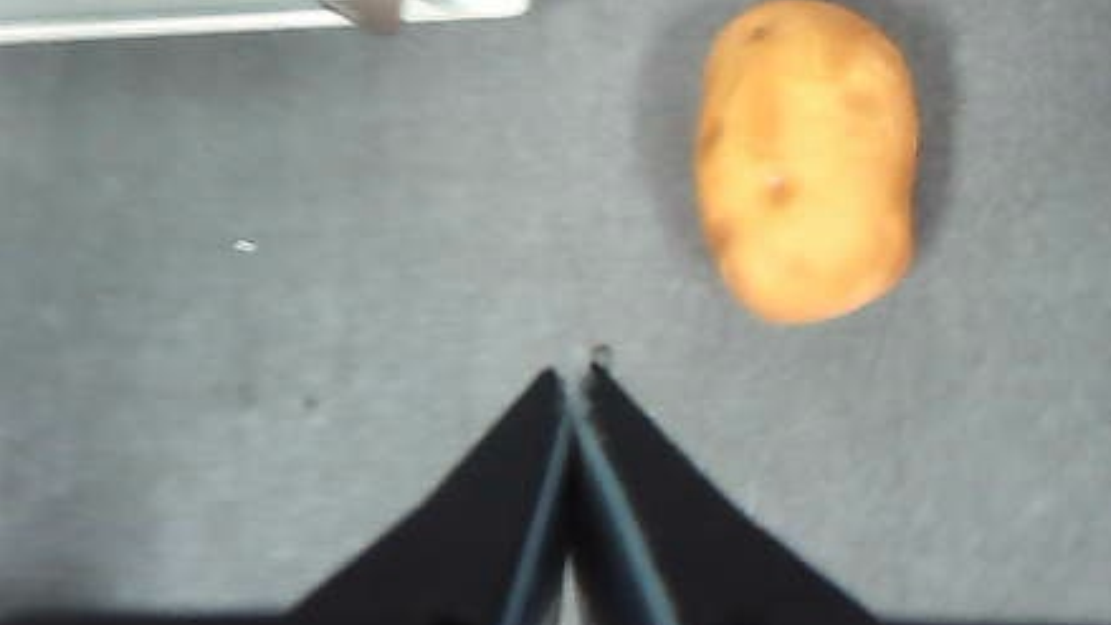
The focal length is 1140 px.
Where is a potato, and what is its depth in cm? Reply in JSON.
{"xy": [806, 127], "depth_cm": 29.5}
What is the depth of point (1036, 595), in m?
0.302
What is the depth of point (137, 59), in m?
0.436
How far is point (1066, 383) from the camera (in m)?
0.312
